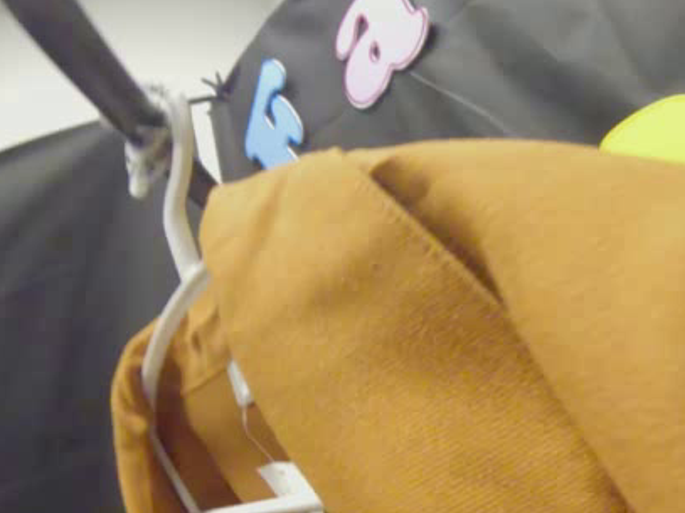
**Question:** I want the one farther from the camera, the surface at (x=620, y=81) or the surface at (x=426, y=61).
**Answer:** That would be the surface at (x=426, y=61).

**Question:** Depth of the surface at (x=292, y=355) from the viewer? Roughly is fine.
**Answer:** 12 cm from the camera.

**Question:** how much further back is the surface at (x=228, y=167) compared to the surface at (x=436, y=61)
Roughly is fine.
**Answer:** I'd say 55 cm.

